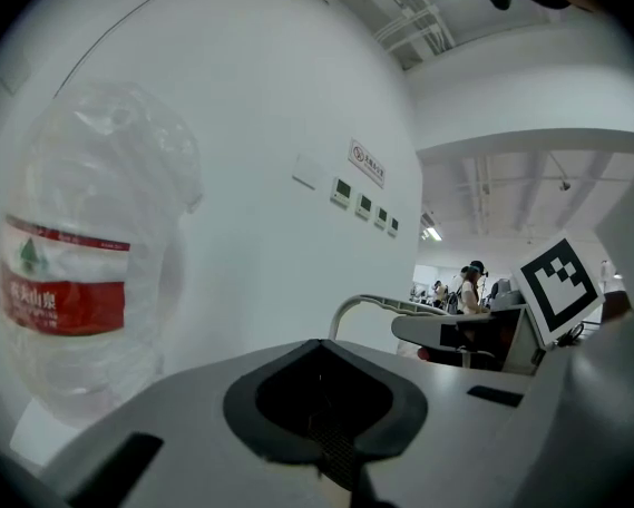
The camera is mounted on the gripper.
Which of the spot at pixel x=309, y=167 and the handle at x=379, y=301 is the camera farther from? Tell me briefly. The more distant is the spot at pixel x=309, y=167.
Estimate how far from the lens the spot at pixel x=369, y=324 is. Tell me briefly. Looks like 74.6 cm.
Which has the larger depth value, the spot at pixel x=324, y=212 or the spot at pixel x=235, y=287? Tell me briefly. Looks like the spot at pixel x=324, y=212.
How far do you reckon the handle at x=379, y=301 is from the spot at pixel x=309, y=167? Tell me briefly. 46.9 cm or so.
is the spot at pixel x=388, y=144 further away than 150 cm from cam nope
How far back from the lens is the spot at pixel x=413, y=264? Tell me briefly. Roughly 104.8 cm from the viewpoint.
